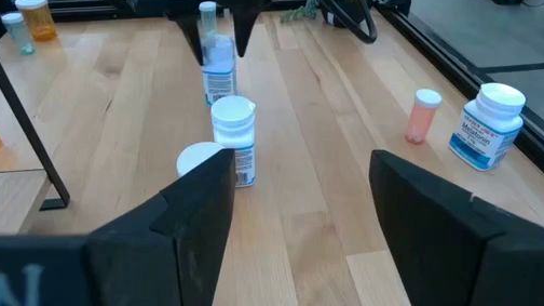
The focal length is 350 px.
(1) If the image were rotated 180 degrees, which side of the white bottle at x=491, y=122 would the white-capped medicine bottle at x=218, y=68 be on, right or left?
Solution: Right.
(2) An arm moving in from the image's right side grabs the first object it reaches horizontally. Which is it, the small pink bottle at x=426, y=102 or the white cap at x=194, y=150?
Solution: The small pink bottle.
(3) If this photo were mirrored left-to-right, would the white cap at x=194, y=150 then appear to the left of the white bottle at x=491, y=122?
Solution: No.
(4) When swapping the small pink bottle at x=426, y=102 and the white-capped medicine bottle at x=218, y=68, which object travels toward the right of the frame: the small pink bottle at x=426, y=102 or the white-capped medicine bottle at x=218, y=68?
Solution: The white-capped medicine bottle.
